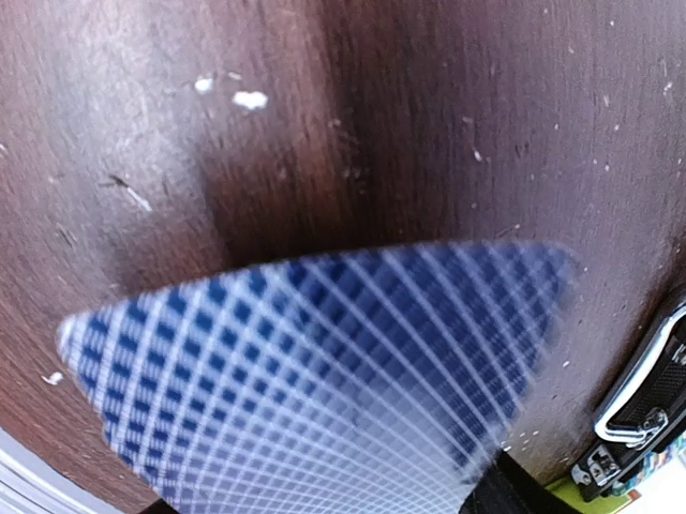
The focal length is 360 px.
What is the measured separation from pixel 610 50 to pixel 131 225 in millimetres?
94

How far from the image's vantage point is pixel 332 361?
5.6 cm

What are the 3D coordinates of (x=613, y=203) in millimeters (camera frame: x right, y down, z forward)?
(64, -12, 71)

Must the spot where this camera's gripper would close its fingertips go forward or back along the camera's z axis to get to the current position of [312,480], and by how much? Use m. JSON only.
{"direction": "back", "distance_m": 0.029}

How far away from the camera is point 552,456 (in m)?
0.173

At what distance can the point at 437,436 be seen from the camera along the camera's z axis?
0.066 meters

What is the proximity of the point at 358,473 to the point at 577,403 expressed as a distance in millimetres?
123

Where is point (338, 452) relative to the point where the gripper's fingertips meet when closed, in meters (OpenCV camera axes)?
(-0.004, -0.018, -0.031)

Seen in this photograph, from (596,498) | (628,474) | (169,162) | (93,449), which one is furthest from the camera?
(596,498)

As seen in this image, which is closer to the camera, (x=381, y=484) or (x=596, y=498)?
(x=381, y=484)

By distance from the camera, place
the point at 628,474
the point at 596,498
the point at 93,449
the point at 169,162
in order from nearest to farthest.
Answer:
1. the point at 169,162
2. the point at 93,449
3. the point at 628,474
4. the point at 596,498

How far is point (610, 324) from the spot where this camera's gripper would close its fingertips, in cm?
9.4

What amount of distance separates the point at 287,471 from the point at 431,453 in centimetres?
3.0

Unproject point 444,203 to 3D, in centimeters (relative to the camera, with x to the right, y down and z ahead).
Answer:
(1.7, -0.9, 6.3)

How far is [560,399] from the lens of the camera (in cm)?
12.3

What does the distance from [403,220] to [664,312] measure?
121mm

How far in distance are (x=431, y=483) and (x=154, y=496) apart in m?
0.114

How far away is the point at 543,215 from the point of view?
0.069m

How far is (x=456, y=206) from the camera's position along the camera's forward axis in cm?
6.3

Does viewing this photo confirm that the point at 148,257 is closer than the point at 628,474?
Yes

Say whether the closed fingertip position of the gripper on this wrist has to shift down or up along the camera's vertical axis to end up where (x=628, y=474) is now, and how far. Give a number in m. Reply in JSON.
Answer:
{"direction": "down", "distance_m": 0.084}

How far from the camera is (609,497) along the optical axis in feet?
0.577

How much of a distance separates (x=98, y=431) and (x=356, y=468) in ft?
0.260

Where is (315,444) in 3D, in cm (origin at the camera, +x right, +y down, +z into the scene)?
(-0.6, 3.5, 6.0)

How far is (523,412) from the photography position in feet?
0.392

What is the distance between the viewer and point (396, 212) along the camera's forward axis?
0.062 metres

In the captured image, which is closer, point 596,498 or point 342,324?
point 342,324
